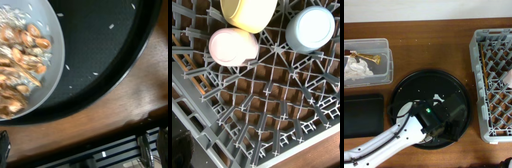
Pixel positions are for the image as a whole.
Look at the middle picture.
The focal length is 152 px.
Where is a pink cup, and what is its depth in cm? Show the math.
Pixel: (233, 45)
Edge pixels: (233, 28), (233, 66)
Apparent size = 66 − 28 = 38 px
True size ≈ 6.0 cm
Distance from the camera = focal length × true size / apparent size = 152 × 6.0 / 38 = 24.0 cm
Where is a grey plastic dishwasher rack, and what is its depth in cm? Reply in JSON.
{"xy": [303, 116], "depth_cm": 35.3}
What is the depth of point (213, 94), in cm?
33.2
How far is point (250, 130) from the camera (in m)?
0.38
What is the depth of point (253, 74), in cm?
34.1
